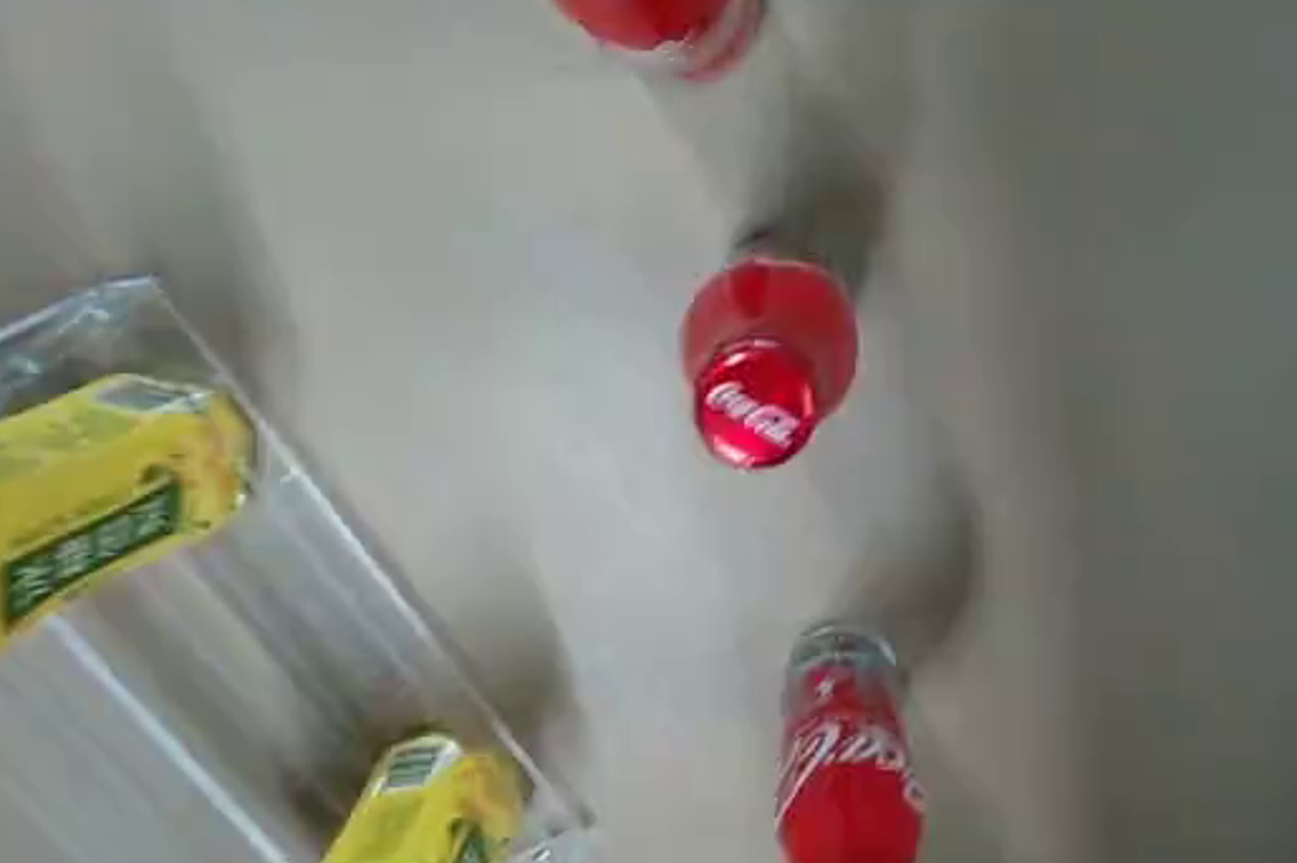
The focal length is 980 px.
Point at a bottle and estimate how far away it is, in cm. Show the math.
Location: (851, 801)
Endpoints: (778, 823), (919, 823)
Apparent size = 919 − 778 = 141 px
Real size ≈ 4.8 cm
Depth = focal length × real size ÷ apparent size = 980 × 4.8 ÷ 141 = 33.4 cm
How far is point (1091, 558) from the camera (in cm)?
42.1
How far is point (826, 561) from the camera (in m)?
0.427
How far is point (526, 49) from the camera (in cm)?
35.4
